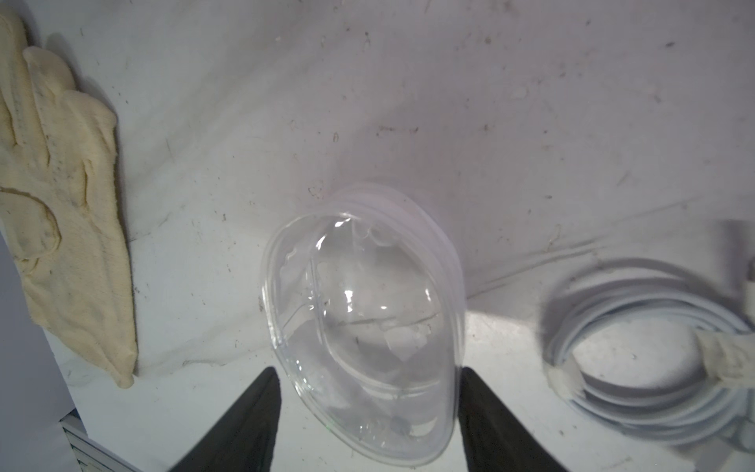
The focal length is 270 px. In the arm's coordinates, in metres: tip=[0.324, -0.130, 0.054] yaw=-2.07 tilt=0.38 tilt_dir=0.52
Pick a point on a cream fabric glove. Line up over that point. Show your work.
Cream fabric glove: pixel (61, 203)
Spot straight below the gripper: (390, 337)
Gap right in the image ≈ -0.237 m
Gap up in the image ≈ 0.045 m
Image right, in the arm's axes = (cos(yaw), sin(yaw)) = (cos(-2.07), sin(-2.07)) = (-0.479, -0.878)
Image up, in the arm's axes = (-sin(yaw), cos(yaw)) = (0.878, -0.479)
Move = gap right × image right + gap up × image up = -0.237 × (-0.479, -0.878) + 0.045 × (0.878, -0.479) = (0.153, 0.187) m
Target = tip + move = (0.324, -0.130) + (0.153, 0.187) = (0.477, 0.057) m
Distance to move = √(0.153² + 0.187²) = 0.242 m
Already lined up (within 0.02 m)? 0.242 ≥ 0.02, so no
